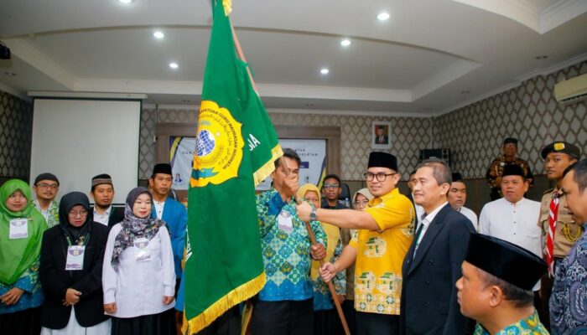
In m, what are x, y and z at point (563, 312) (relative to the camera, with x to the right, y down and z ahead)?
(1.16, 0.62, 1.74)

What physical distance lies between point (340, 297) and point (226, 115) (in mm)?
2089

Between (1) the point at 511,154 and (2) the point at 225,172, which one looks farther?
(1) the point at 511,154

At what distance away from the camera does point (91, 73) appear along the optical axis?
20.5 feet

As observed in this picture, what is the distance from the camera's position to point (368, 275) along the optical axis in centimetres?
230

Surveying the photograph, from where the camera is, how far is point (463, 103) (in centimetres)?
718

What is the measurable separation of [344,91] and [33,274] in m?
5.24

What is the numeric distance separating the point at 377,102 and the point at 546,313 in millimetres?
4380

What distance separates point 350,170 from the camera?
25.6ft

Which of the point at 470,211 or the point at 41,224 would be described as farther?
the point at 470,211

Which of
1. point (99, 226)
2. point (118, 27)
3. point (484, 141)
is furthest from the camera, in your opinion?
point (484, 141)

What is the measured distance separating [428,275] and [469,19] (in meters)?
3.02

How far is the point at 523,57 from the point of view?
4930 mm

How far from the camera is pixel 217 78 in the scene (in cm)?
191

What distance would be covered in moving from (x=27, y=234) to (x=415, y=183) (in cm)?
304

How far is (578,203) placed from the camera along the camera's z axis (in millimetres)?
1748

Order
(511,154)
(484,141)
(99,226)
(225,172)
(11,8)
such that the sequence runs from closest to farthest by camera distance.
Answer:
(225,172) < (99,226) < (11,8) < (511,154) < (484,141)

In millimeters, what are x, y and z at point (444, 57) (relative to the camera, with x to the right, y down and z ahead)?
(2059, -1500, 5504)

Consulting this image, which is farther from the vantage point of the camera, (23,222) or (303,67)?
(303,67)

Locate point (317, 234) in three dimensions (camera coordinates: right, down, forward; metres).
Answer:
(0.15, 0.41, 2.46)

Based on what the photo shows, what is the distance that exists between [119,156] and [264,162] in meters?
5.38

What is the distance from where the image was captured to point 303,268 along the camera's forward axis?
222cm

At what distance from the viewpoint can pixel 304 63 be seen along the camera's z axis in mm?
5742
